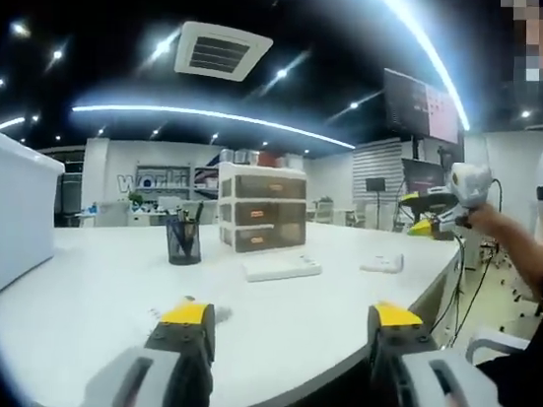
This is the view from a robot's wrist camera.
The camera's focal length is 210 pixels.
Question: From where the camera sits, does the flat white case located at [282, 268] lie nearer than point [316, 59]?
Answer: yes

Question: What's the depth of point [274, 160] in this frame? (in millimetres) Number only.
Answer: 5914

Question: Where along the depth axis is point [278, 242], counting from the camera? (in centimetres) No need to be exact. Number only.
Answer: 57

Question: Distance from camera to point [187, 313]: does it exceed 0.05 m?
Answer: yes

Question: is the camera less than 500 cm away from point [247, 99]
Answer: yes

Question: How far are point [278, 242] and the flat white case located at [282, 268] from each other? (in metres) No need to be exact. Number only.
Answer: 0.20

